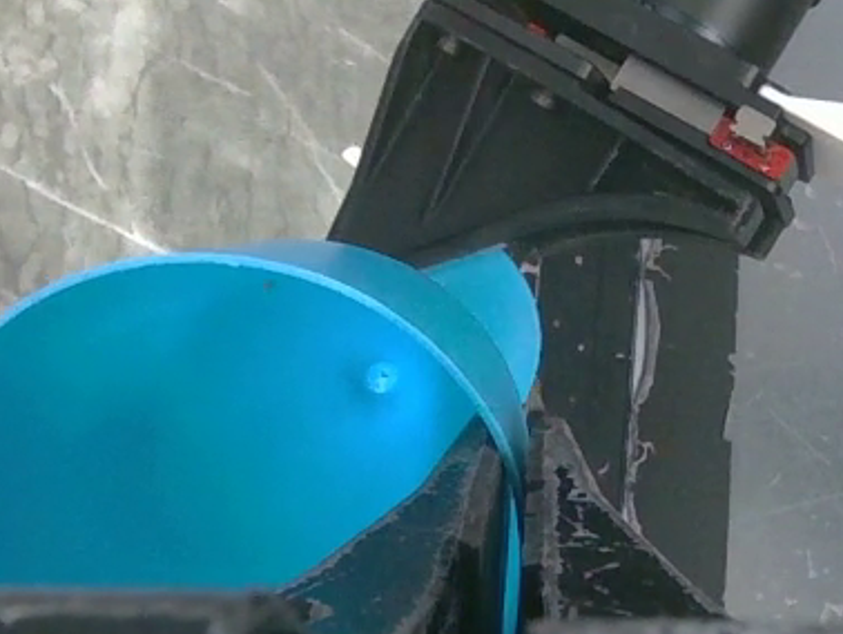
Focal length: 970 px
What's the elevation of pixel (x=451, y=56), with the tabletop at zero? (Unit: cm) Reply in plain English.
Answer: It's 18.6cm up.
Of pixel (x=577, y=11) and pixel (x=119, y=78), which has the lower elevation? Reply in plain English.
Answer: It's pixel (x=119, y=78).
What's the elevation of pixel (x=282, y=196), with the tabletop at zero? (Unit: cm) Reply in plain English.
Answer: It's 0.0cm up.
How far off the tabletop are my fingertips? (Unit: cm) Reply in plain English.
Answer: The drop is 26.9cm.
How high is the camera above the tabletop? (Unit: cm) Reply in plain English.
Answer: The camera is at 41.0cm.
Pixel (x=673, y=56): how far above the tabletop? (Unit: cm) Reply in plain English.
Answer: It's 22.6cm up.
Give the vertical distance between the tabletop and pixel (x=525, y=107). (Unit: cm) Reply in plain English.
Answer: Its height is 19.5cm.
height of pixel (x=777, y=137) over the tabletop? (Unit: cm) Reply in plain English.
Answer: It's 23.0cm up.
